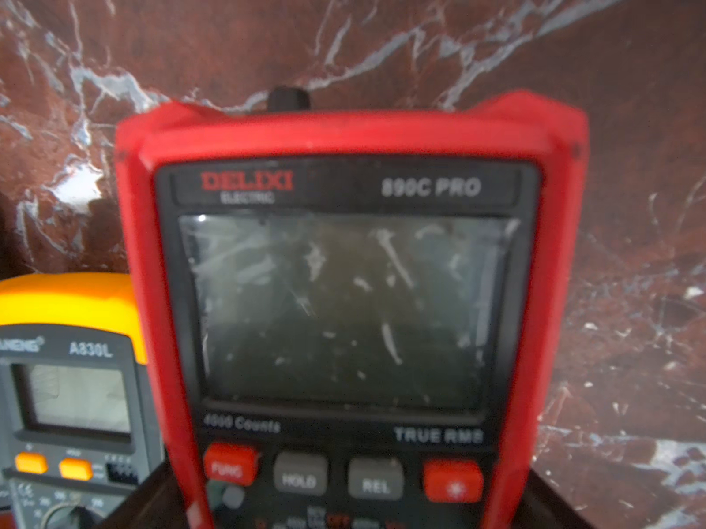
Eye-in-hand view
Query: How far is the spot at pixel x=49, y=392 from me, looking through this camera? No need to be exact.
Result: 8 centimeters.
Query: What's the 3D distance the spot at pixel x=422, y=50 to the spot at pixel x=92, y=409? No need to be exact.
Result: 14 centimeters.
Query: For this photo, is the spot at pixel x=92, y=409 or the spot at pixel x=621, y=344 closer to the camera?
Result: The spot at pixel x=92, y=409.
Query: Along the viewing direction, how far away is the spot at pixel x=422, y=50? No need to be exact.
Result: 9 centimeters.
Query: What's the z-distance of the spot at pixel x=610, y=235 from the camera? No need to be exact.
Result: 10 centimeters.
